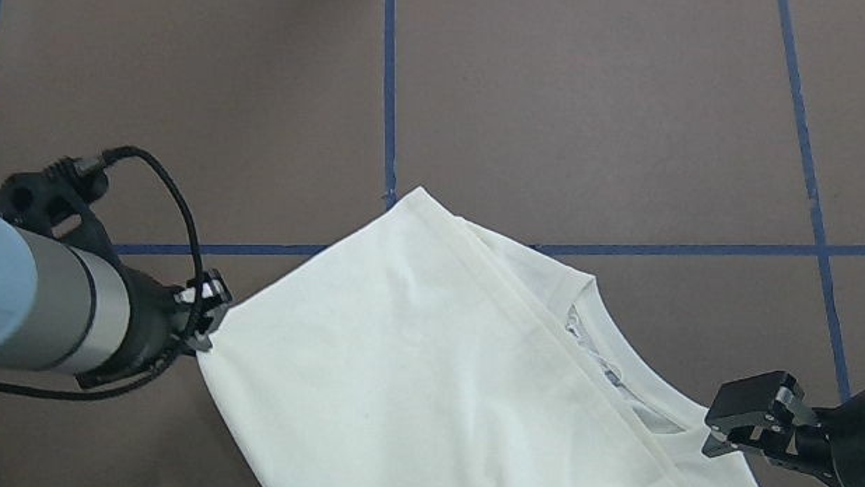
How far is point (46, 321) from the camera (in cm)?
50.0
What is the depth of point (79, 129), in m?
0.939
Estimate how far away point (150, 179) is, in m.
0.929
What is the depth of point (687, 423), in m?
0.840
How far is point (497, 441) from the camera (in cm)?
82.7
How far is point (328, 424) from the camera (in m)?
0.803
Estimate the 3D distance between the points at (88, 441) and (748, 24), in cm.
75.5
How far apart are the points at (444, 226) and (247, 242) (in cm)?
18.2
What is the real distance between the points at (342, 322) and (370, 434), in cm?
10.0
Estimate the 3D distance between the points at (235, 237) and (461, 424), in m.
0.273
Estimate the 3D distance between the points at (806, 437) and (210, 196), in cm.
59.1
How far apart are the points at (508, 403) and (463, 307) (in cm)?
9.6
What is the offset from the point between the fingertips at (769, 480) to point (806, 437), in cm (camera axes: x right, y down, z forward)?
-1.4, -3.5, -9.7
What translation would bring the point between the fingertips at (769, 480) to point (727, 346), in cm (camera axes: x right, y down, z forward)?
4.6, -9.2, 22.9
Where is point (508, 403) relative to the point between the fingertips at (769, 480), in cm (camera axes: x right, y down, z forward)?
-15.0, -4.3, 20.0
